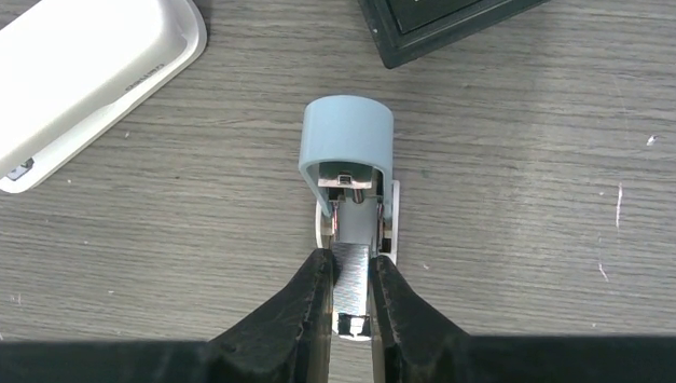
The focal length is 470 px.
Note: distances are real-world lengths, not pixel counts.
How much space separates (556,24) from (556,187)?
56 mm

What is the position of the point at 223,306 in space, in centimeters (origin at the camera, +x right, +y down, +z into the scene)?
(-4.7, 4.8, 19.4)

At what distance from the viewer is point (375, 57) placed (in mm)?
164

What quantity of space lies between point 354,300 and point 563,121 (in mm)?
96

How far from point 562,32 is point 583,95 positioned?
2.2 centimetres

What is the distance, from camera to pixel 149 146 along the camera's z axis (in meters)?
0.183

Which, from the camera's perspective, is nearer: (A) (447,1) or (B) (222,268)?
(A) (447,1)

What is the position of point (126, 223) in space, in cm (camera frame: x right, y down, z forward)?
(-8.5, 1.3, 19.2)

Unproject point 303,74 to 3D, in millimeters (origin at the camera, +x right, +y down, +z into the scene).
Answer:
(-12, -41, 169)

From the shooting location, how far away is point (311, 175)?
115mm

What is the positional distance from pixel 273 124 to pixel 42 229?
10.9 cm

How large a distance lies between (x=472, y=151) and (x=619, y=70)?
5.5 centimetres

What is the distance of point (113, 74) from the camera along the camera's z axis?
5.50 inches

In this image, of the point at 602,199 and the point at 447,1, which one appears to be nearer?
the point at 447,1

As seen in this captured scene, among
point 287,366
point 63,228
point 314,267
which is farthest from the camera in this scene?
point 63,228

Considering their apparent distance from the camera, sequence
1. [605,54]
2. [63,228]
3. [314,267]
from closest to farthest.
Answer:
1. [314,267]
2. [605,54]
3. [63,228]

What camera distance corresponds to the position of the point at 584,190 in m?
0.164

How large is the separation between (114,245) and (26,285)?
4.8cm

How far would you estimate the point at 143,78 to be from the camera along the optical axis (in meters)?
0.156

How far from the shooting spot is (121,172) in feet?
0.611

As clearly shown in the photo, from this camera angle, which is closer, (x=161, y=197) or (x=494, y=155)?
(x=494, y=155)

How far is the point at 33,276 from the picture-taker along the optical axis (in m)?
0.203

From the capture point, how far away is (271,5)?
165 millimetres
